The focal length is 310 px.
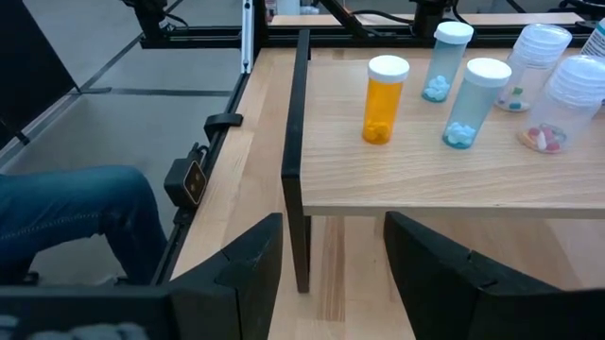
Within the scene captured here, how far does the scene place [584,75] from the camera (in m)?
0.185

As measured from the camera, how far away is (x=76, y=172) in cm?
64.9

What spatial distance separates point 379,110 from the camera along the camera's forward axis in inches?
8.47

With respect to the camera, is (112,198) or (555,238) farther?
(112,198)

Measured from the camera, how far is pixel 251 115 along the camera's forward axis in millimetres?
507

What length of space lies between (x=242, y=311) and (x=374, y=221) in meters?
0.314

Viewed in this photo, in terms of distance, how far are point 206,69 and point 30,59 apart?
101.1 cm

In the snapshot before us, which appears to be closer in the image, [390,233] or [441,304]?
[441,304]

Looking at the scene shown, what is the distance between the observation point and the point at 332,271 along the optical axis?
0.318m

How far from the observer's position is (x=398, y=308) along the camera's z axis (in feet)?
0.952

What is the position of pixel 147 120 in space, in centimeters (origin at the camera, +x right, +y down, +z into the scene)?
(-94.0, -30.5, 182.9)

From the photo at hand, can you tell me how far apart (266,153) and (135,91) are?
6.667 feet

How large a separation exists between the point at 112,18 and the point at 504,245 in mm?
3813

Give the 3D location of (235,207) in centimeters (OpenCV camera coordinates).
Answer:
(-8.5, 4.5, 38.0)

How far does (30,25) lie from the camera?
180.4cm

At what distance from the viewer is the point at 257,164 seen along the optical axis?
429 millimetres

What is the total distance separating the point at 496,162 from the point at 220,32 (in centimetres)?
65.3

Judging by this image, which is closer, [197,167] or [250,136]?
[197,167]

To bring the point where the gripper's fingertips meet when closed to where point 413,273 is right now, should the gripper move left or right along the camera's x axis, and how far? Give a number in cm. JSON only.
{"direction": "right", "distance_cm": 1.9}

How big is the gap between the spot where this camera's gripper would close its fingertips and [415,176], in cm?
12.5

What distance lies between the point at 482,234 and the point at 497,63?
21.6 centimetres

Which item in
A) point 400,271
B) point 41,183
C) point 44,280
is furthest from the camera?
point 44,280

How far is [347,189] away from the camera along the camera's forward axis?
0.208m

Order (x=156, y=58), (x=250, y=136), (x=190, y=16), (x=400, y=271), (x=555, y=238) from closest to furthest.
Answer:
(x=400, y=271) < (x=555, y=238) < (x=250, y=136) < (x=156, y=58) < (x=190, y=16)

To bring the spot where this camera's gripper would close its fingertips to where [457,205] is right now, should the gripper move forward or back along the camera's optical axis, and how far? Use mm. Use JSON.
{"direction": "forward", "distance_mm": 86}

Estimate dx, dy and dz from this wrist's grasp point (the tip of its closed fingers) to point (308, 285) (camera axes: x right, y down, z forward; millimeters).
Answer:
(-7, 91, 183)

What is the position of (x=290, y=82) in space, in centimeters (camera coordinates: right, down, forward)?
(-2.6, -16.7, 57.6)
